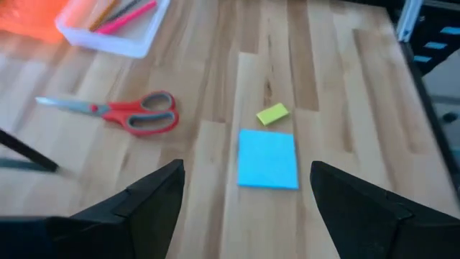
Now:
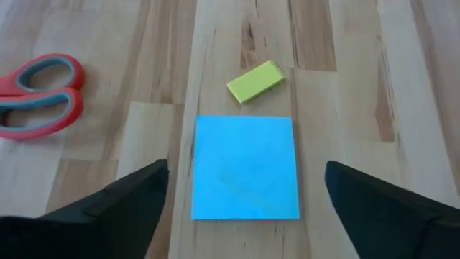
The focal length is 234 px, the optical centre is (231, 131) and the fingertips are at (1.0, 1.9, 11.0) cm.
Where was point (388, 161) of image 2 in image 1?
[349, 163]
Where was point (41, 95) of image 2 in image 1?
[155, 112]
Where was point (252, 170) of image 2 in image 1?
[271, 161]
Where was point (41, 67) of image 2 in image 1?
[153, 97]
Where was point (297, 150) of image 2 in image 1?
[296, 152]
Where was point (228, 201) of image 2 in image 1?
[258, 176]
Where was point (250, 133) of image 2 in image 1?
[270, 141]
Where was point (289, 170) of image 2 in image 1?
[291, 162]
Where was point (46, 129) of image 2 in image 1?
[158, 130]
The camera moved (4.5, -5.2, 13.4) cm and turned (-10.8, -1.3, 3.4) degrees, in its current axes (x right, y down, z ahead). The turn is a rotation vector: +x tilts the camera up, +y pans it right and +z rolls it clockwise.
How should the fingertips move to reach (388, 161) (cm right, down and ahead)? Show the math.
Match in image 1: (349, 163)
Lens distortion: small
With the camera's turn undone = (349, 163) rotated by (10.8, 1.3, -3.4) degrees = (356, 112)
Shift in y = 112 - 161 = -49 px
Pixels from centre = 112 - 131 = -19 px
Depth = (focal length × move down - pixels from centre × move ahead) / shift = (234 × (-5.2) - (-19) × 13.4) / (-49) = (-1216.8 - (-254.6)) / (-49) = -962.2 / (-49) = 19.6 cm
Right of the camera ≈ 13.3 cm
Down from the camera ≈ 2.6 cm
Offset = (right, down, depth) - fingertips = (13.3, 2.6, 19.6) - (1.0, 1.9, 11.0) = (12.3, 0.7, 8.6) cm
Is that point where the fingertips would close? no
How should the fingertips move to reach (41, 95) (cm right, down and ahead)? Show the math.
Match in image 1: (155, 112)
Lens distortion: small
With the camera's turn undone = (155, 112) rotated by (10.8, 1.3, -3.4) degrees = (156, 71)
Shift in x = 156 - 41 = 115 px
Pixels from centre = 156 - 231 = -75 px
Depth = (focal length × move right - pixels from centre × move ahead) / shift = (234 × 4.5 - (-75) × 13.4) / 115 = (1053 - (-1005)) / 115 = 2058 / 115 = 17.9 cm
Right of the camera ≈ -14.8 cm
Down from the camera ≈ -2.8 cm
Offset = (right, down, depth) - fingertips = (-14.8, -2.8, 17.9) - (1.0, 1.9, 11.0) = (-15.8, -4.7, 6.9) cm
Is that point where the fingertips would close? no
